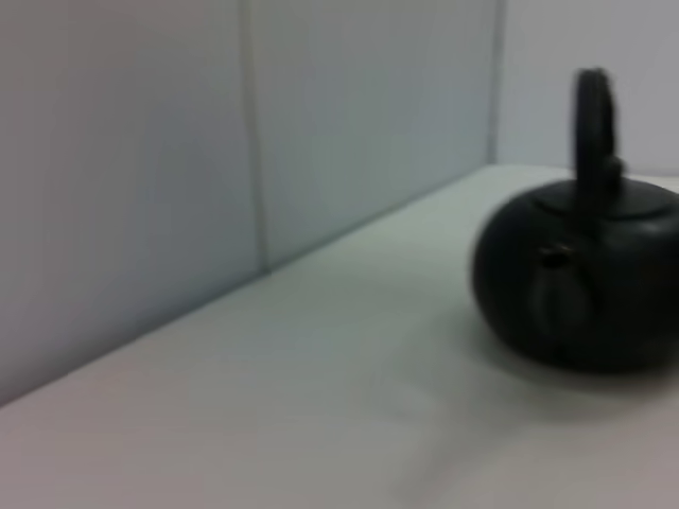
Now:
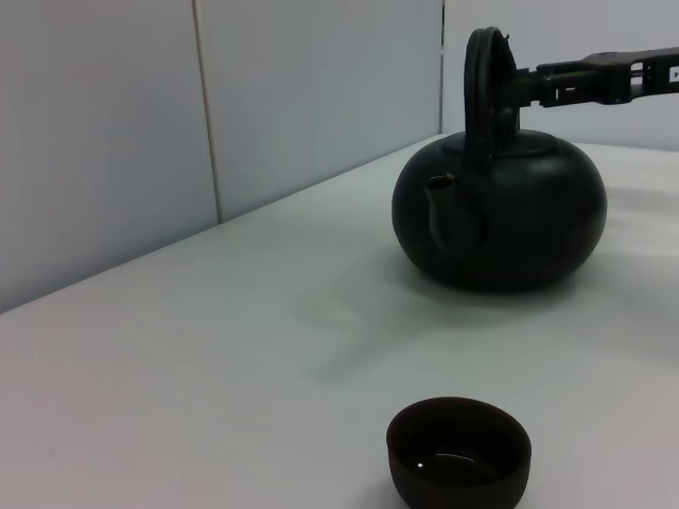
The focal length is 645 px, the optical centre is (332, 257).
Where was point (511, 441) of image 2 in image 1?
out of view
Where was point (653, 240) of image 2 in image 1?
out of view
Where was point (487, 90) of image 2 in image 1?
[599, 141]
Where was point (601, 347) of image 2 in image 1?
out of view
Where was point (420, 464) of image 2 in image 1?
out of view
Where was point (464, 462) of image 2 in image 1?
out of view
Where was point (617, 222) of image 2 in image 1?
out of view
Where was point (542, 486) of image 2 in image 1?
out of view
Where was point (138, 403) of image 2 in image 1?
out of view
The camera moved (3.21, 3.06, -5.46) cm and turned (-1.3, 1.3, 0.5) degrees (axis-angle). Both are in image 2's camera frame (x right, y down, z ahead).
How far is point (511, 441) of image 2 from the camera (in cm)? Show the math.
Match in image 1: out of view, so can't triangulate
Depth ≈ 24.4 cm
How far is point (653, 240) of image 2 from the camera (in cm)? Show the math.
Match in image 1: out of view, so can't triangulate
Depth ≈ 47.4 cm
